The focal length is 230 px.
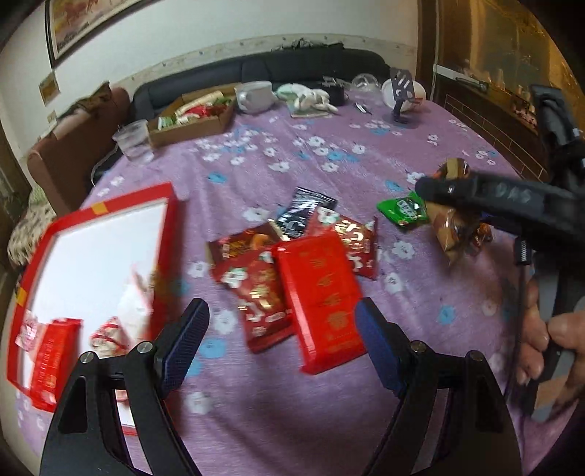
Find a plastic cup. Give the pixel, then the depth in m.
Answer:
(134, 141), 0.329 m

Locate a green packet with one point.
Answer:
(402, 212)

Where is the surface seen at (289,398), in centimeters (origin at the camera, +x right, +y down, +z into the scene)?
(0.5, 10.5, 12.4)

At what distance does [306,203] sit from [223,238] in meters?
0.088

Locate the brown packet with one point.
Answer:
(448,231)

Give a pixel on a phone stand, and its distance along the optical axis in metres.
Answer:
(402, 92), 0.348 metres

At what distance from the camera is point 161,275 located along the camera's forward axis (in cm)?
17.5

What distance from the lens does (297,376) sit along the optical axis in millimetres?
134

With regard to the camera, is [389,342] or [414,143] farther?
[414,143]

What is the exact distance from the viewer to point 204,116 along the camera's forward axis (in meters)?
0.455

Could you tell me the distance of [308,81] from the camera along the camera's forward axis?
1164 mm

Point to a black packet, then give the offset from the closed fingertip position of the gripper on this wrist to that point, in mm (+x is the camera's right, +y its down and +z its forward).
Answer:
(304, 212), offset (22, -61, 84)

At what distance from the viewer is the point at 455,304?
149mm

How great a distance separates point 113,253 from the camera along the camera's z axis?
0.697ft

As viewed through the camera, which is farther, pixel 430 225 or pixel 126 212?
pixel 126 212

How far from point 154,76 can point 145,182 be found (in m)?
1.624

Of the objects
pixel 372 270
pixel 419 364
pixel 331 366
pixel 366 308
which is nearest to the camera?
pixel 419 364

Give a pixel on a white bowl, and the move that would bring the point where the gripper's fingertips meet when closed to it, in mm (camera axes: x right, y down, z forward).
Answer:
(256, 95), offset (-54, -350, 288)

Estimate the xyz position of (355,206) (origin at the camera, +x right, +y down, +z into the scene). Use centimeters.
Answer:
(8.0, -3.6, 23.2)

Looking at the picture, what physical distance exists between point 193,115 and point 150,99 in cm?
117.6

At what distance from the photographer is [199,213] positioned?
0.805 feet

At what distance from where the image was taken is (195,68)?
113.1cm

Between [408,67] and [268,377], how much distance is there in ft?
6.645
